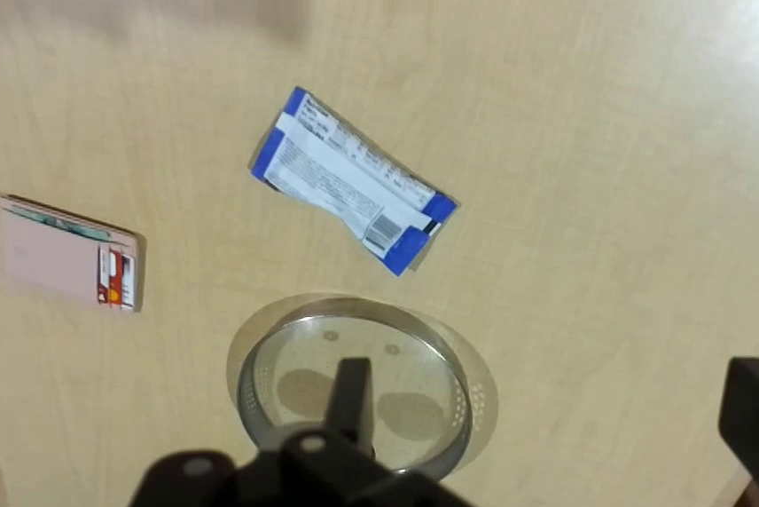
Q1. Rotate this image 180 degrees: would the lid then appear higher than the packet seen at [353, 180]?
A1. yes

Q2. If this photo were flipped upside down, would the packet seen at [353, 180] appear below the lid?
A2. yes

